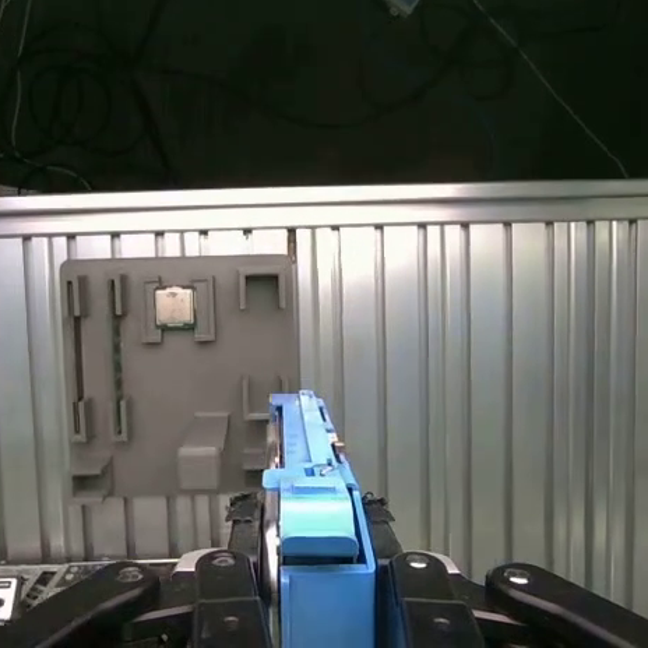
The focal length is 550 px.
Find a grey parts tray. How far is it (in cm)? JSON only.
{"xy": [180, 344], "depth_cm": 49.5}
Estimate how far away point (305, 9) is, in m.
1.284
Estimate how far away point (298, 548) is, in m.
0.114
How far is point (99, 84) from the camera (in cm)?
129.0
